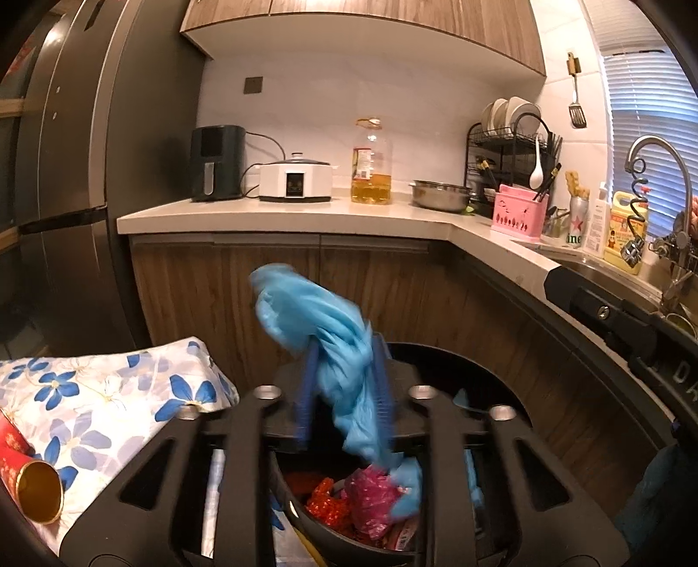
is pixel (319, 66) behind pixel (419, 404) depth-wise
Yes or no?
Yes
Could you estimate how far pixel (172, 186) is from the camera?
0.875 m
I'd like to know the distance between pixel (419, 404) and pixel (319, 66).
1.330 m
How far does the camera sit from pixel (423, 141)?
1.095 m
How far is pixel (379, 243) from where the picture was taken?
0.684 m
Pixel (451, 255) is how far from the camera?
0.680 m
Tell me how far into the scene pixel (532, 316) sits, measured from the camera.
0.366 m
What is the direct line distance between pixel (379, 243) and pixel (532, 316)?
0.421 m
